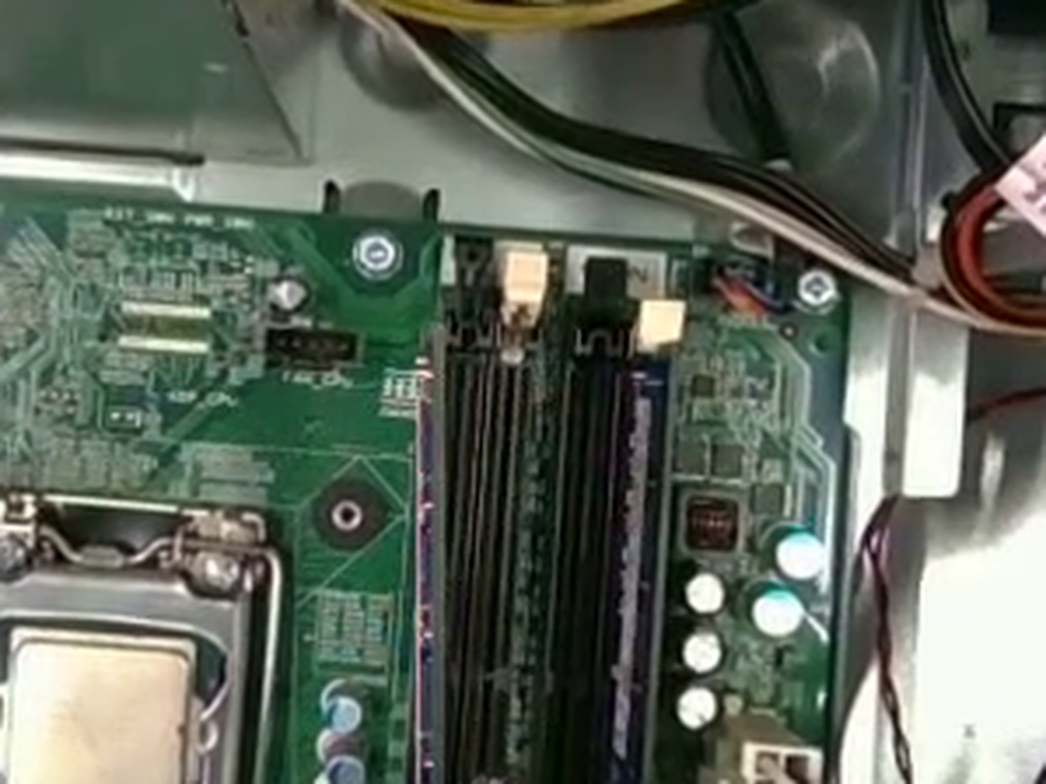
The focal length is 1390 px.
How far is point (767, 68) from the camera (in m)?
0.24
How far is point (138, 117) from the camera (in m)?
0.21
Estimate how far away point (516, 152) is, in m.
0.24
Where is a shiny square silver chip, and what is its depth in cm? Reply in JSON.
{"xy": [92, 740], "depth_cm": 22.4}
